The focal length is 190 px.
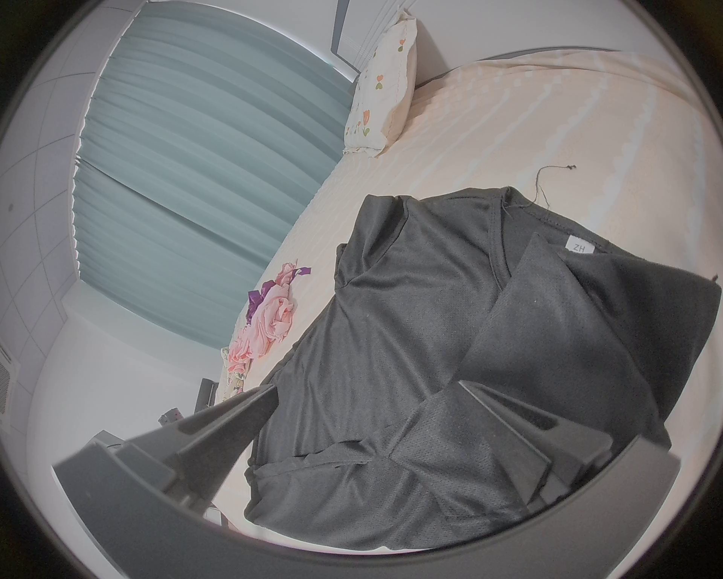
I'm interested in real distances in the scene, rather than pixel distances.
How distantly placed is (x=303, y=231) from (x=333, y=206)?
0.858ft

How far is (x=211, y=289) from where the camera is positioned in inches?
65.41

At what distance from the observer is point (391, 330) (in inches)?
7.29

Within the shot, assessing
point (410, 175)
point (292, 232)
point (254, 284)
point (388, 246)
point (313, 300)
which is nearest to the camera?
point (388, 246)

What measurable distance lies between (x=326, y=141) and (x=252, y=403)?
1.60 m

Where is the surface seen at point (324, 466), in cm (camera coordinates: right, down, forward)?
(-3.7, 18.2, 15.5)

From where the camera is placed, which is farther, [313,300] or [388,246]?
[313,300]

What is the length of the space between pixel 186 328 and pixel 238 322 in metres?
1.23

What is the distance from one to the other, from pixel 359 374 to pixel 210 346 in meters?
2.88

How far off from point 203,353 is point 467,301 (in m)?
3.08

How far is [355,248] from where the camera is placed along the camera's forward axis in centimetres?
28.8

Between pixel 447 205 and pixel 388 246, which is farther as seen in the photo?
pixel 388 246

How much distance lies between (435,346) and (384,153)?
1.650 feet

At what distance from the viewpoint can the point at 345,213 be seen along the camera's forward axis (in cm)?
46.2

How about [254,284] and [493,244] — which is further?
[254,284]

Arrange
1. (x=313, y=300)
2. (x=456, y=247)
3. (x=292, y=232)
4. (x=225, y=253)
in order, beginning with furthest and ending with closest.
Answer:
(x=225, y=253), (x=292, y=232), (x=313, y=300), (x=456, y=247)

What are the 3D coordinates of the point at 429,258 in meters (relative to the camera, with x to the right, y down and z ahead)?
(0.069, -0.031, 0.189)

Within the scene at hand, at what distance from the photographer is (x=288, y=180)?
129.9cm

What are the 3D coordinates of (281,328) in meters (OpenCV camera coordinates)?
(-0.181, 0.089, 0.423)

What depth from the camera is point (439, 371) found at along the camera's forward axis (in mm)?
131

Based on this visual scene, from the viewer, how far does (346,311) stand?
256 millimetres

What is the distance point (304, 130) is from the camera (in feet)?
3.64

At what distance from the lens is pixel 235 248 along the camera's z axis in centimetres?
151.5
